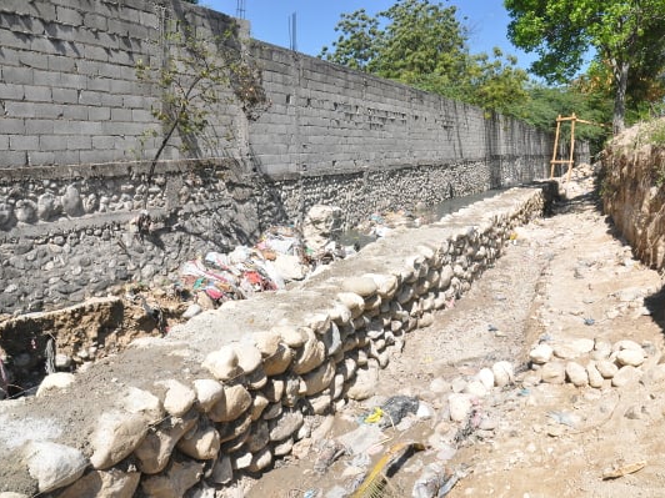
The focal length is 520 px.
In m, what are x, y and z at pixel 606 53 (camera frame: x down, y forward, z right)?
(-5.52, 14.37, 7.71)

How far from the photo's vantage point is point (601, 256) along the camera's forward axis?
7.09 meters

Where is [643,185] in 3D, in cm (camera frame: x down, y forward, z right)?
(-83, 668, 407)

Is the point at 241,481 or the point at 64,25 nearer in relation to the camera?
the point at 241,481

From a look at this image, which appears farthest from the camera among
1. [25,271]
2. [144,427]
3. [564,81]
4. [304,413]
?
[564,81]

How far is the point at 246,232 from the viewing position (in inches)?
315

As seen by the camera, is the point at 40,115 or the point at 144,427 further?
the point at 40,115

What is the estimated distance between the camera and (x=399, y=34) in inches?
1246

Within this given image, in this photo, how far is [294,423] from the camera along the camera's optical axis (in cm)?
334

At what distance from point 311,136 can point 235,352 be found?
7.37m

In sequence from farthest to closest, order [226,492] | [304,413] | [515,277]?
[515,277], [304,413], [226,492]

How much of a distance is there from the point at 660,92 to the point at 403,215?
55.8ft

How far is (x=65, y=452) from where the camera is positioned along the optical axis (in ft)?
6.32

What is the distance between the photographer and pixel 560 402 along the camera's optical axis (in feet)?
11.7

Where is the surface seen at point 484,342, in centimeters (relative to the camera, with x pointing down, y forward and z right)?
(95, 520, 153)

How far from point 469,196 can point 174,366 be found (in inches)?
638

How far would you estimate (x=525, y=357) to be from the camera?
14.7 feet

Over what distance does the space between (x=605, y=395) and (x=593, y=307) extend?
1.94m

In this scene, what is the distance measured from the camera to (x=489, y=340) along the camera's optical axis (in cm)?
526

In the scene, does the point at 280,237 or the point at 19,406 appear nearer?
the point at 19,406

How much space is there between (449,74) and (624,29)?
1672 centimetres

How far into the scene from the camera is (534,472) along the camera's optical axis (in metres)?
2.88

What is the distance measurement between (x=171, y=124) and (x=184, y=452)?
5.04 meters
